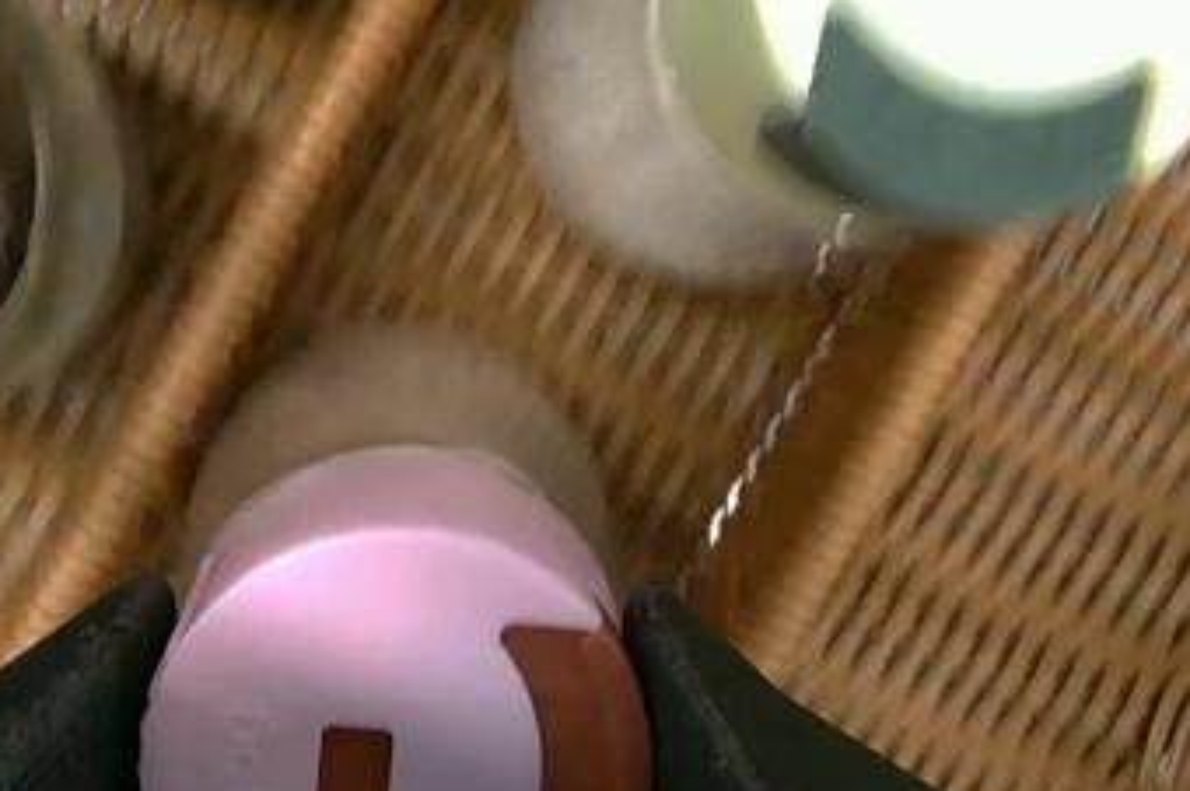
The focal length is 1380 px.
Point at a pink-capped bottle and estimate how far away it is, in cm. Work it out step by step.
Pixel: (393, 740)
Edge pixels: (180, 626), (646, 725)
Span in the image = √((646 - 180)² + (725 - 626)²) = 476 px
Real span ≈ 4.2 cm
Distance = focal length · real span / span in the image = 1380 · 4.2 / 476 = 12.2 cm
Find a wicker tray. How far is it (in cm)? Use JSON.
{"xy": [1125, 512], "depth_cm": 23.6}
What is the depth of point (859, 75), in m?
0.117
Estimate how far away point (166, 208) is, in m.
0.218
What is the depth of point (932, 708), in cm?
23.8
